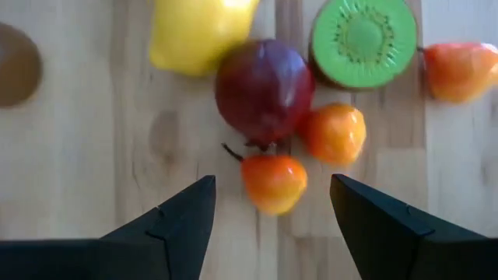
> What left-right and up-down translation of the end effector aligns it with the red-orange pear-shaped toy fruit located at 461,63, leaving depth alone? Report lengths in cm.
Right by 9.3 cm and up by 4.8 cm.
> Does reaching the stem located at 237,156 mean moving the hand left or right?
Left.
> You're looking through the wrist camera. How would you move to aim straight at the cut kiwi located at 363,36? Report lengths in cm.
Right by 4.0 cm and up by 6.0 cm.
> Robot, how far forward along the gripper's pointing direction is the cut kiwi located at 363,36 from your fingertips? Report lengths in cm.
3.0 cm.
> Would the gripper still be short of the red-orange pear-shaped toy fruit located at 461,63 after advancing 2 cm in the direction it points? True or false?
True.
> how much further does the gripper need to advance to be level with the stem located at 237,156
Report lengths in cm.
3.8 cm.
